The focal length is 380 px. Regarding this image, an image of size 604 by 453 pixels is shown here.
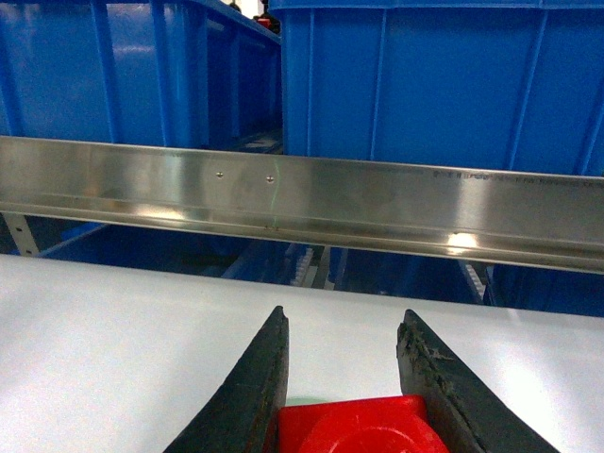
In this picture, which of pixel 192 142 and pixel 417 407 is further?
pixel 192 142

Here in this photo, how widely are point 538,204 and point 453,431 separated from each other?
0.372m

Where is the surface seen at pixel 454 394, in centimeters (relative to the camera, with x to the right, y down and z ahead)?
(2.7, 2.9, 6.7)

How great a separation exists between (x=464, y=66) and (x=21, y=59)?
1.518ft

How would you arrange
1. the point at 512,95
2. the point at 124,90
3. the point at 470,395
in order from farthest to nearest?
the point at 124,90 → the point at 512,95 → the point at 470,395

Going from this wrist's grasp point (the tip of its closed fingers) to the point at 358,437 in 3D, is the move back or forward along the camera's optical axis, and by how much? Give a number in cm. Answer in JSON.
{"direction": "back", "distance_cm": 3.3}

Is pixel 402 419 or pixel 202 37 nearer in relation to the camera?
pixel 402 419

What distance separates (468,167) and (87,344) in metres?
0.443

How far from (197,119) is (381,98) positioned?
0.657 feet

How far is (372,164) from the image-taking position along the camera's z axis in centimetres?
37.6

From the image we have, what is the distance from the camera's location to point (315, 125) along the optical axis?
15.07 inches

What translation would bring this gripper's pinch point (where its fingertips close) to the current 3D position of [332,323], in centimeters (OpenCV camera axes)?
(2.2, 7.8, 33.0)

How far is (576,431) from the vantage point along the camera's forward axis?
1.087 feet

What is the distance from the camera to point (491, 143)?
0.363 metres

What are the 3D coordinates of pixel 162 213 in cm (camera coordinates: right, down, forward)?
(-17.4, -2.6, 45.7)

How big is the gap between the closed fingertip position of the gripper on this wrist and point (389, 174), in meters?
0.299

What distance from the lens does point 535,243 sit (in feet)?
1.285

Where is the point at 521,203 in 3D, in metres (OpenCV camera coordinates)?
(0.215, -0.032, 0.372)

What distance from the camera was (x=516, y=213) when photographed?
37.7 cm

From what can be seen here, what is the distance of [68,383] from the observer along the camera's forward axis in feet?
1.203

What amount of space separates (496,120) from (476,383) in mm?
349

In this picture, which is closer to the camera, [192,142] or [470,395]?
[470,395]

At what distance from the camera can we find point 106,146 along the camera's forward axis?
419 mm

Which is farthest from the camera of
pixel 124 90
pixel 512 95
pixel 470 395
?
pixel 124 90

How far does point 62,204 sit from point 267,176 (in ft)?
0.912

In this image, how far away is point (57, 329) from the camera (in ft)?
1.397

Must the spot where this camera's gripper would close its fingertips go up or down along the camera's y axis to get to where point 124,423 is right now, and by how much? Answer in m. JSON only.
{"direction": "down", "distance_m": 0.144}
